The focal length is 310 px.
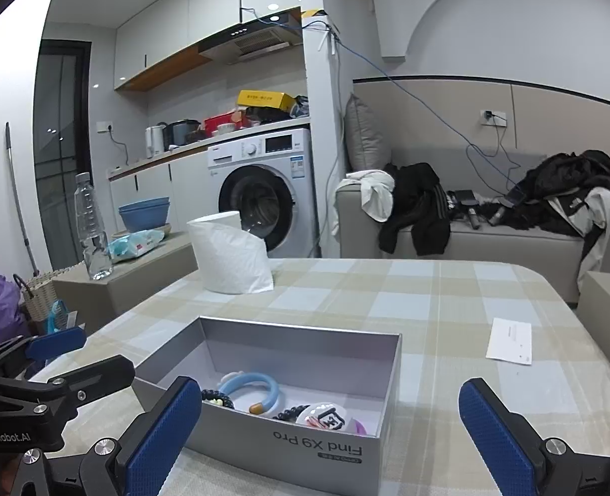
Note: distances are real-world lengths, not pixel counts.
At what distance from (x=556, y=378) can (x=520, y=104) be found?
190.8 cm

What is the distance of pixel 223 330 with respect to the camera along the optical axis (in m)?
0.260

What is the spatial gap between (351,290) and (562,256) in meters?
1.088

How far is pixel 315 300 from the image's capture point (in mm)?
429

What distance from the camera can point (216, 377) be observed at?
0.892 ft

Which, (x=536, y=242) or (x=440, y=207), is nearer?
(x=536, y=242)

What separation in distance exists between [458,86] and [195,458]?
2.040m

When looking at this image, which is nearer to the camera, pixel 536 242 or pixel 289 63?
pixel 536 242

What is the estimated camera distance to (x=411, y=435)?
178 millimetres

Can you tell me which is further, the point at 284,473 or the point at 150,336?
the point at 150,336

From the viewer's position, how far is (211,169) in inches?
64.73

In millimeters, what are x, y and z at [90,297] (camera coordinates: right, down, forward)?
(-444, 82, 518)

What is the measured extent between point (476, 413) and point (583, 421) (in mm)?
183

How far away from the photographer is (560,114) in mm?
1291

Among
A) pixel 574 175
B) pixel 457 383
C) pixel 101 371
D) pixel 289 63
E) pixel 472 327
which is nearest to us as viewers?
pixel 101 371

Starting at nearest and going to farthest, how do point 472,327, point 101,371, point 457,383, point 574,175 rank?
point 101,371 → point 457,383 → point 472,327 → point 574,175

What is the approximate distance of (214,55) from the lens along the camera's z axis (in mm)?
1827

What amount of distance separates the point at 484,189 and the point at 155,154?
2.082 meters

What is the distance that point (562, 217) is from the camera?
0.986m

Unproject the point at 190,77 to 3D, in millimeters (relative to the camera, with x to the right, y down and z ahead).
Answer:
(-979, -1451, 2196)

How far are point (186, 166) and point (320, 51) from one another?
1.043 meters

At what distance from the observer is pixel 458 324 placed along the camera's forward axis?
0.314 meters

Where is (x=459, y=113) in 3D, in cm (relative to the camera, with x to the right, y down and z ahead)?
(89.5, -84.7, 157.2)
